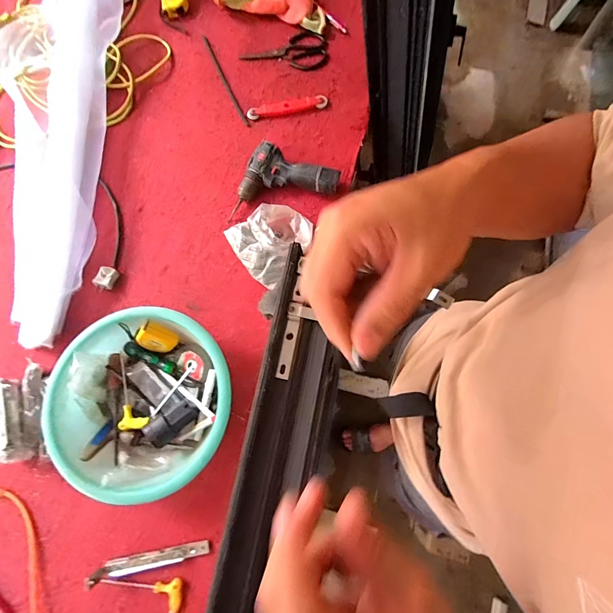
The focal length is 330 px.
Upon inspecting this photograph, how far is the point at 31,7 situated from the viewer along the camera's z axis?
0.883 metres

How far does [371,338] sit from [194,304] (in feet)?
1.888

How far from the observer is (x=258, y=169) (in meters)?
0.733

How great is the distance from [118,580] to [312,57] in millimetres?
1212

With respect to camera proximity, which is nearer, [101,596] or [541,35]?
[101,596]

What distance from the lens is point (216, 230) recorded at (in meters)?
0.756

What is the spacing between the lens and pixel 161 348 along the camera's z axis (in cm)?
65.1

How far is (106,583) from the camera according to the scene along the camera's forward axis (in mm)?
588

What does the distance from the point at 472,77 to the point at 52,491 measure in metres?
2.559

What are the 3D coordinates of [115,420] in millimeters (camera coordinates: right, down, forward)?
(-363, 216, 631)

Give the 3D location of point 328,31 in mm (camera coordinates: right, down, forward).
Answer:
(59, -729, 880)

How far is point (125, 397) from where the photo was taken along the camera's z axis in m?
0.636

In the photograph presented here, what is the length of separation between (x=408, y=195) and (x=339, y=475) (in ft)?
4.560

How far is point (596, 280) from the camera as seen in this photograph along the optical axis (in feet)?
0.820

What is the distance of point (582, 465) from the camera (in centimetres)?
21.9

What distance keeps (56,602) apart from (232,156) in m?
0.950

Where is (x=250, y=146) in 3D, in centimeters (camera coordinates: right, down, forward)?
(-13.6, -38.6, 80.2)

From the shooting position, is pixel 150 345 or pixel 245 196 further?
pixel 245 196

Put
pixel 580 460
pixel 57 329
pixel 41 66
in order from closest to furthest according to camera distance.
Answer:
pixel 580 460, pixel 57 329, pixel 41 66

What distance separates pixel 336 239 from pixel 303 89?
803 millimetres

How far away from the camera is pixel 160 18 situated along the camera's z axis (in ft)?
3.017

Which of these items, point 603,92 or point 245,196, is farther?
point 603,92

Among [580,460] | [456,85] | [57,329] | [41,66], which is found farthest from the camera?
[456,85]
